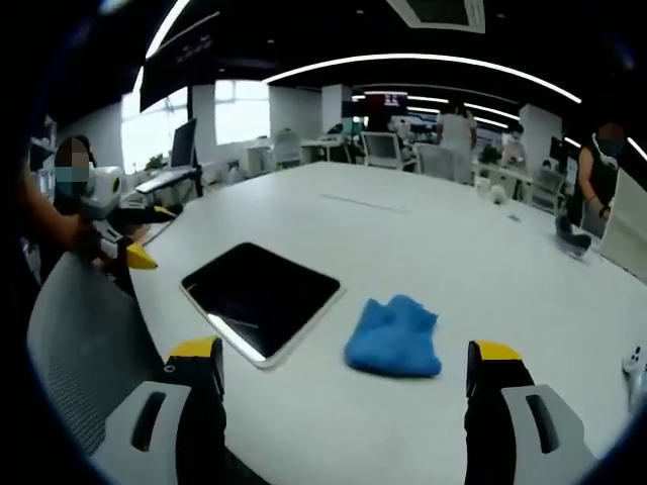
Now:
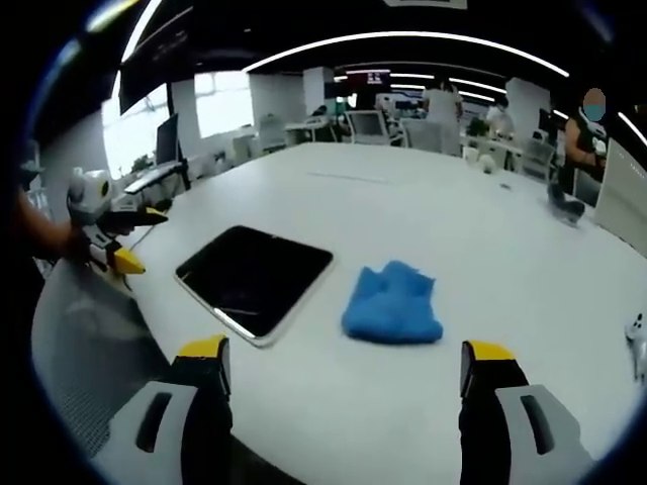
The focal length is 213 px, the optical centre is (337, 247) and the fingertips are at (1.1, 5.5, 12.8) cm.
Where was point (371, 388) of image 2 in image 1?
[369, 417]
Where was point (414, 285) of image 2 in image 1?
[418, 320]
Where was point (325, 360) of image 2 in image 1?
[325, 388]
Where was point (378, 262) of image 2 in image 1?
[384, 295]
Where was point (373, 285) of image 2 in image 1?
[378, 318]
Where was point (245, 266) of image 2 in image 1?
[252, 285]
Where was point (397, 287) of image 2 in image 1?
[401, 321]
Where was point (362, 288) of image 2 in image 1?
[366, 320]
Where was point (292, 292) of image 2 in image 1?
[298, 317]
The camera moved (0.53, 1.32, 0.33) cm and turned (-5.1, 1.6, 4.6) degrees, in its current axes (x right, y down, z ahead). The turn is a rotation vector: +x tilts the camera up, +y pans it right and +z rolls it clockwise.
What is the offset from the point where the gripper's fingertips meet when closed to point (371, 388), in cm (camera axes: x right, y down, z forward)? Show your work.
In image 1: (369, 417)
Lens distortion: too large to triangulate
Depth ~ 15.1 cm
Right of the camera ~ 2.9 cm
Down from the camera ~ 12.0 cm
From the fingertips = (right, down, depth) - fingertips = (2.9, 12.0, 15.1) - (1.1, 5.5, 12.8) = (1.8, 6.5, 2.3) cm
Would closing now pinch that exact spot? no
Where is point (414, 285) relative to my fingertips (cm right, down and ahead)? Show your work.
In image 1: (418, 320)
Lens distortion: small
Without the rotation = (418, 320) rotated by (5.1, -1.6, -4.6) degrees = (414, 293)
Disparity in y = 293 - 285 = 8 px, too small to triangulate
Depth ~ 22.2 cm
Right of the camera ~ 8.6 cm
Down from the camera ~ 4.2 cm
From the fingertips = (right, down, depth) - fingertips = (8.6, 4.2, 22.2) - (1.1, 5.5, 12.8) = (7.5, -1.3, 9.4) cm
Would closing now pinch that exact spot? no
